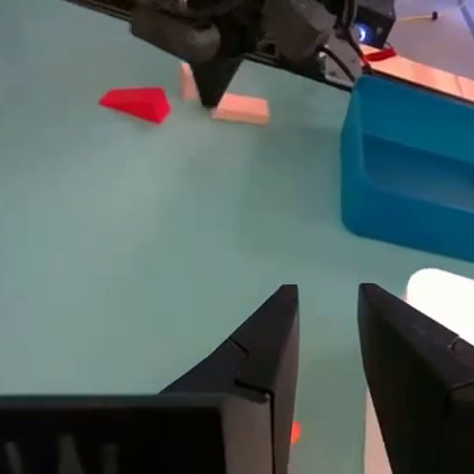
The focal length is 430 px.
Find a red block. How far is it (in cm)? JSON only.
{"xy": [137, 100], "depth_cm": 41.3}
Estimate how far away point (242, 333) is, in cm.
7.7
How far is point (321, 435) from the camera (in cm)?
27.3
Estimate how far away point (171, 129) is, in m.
0.422
